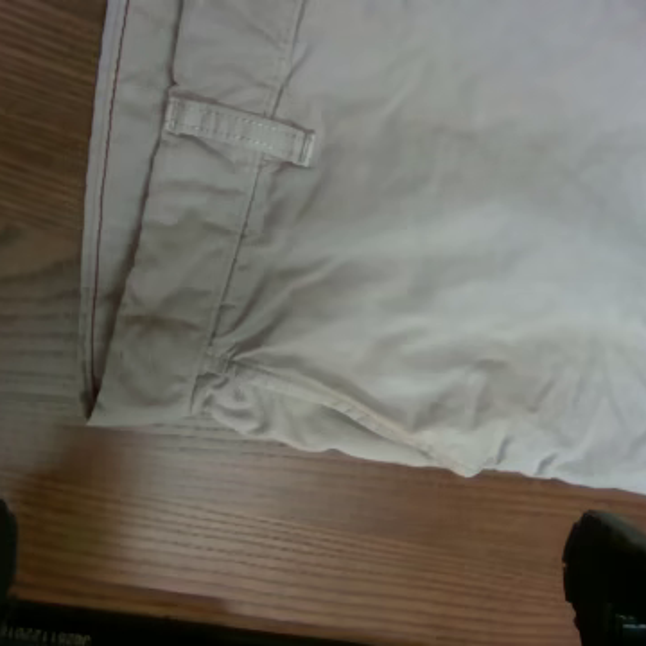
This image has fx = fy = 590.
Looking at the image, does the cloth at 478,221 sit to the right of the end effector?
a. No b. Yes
b
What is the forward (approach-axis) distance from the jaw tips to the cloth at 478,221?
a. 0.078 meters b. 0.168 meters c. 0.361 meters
b
